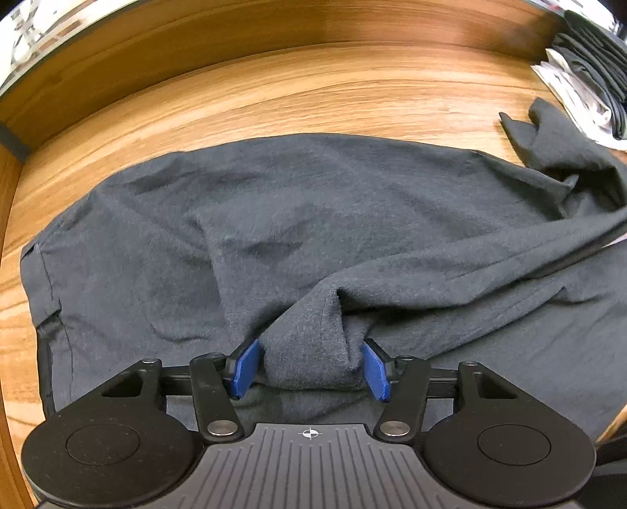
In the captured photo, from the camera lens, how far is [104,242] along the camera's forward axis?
19.6 centimetres

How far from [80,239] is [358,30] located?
38.6 centimetres

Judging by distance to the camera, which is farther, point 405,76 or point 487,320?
point 405,76

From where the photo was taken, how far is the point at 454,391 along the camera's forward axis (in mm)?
84

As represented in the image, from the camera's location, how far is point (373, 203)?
0.605ft

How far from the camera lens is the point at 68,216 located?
0.20 m

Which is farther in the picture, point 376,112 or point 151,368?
point 376,112

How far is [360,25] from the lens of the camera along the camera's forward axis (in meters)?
0.27

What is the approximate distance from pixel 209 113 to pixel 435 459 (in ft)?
1.06

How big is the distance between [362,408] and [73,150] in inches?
16.61

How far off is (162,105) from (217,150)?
15.0 centimetres

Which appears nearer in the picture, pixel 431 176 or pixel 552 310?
pixel 552 310

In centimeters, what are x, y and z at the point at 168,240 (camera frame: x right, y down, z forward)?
(-9.7, -1.8, 18.5)

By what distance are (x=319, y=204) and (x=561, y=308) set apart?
7.60 inches

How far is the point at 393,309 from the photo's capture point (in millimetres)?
153

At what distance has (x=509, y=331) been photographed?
0.15 m

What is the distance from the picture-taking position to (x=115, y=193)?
20.3cm

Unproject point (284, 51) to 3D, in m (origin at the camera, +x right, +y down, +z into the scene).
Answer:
(-0.033, -0.267, 0.295)

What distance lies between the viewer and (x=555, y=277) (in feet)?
0.52

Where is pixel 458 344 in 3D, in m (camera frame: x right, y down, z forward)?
(0.083, 0.044, 0.149)

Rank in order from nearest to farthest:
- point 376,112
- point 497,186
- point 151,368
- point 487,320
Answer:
point 151,368, point 487,320, point 497,186, point 376,112

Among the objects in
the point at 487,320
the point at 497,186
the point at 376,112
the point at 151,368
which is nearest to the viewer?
the point at 151,368

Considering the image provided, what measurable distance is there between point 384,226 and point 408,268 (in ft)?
0.11
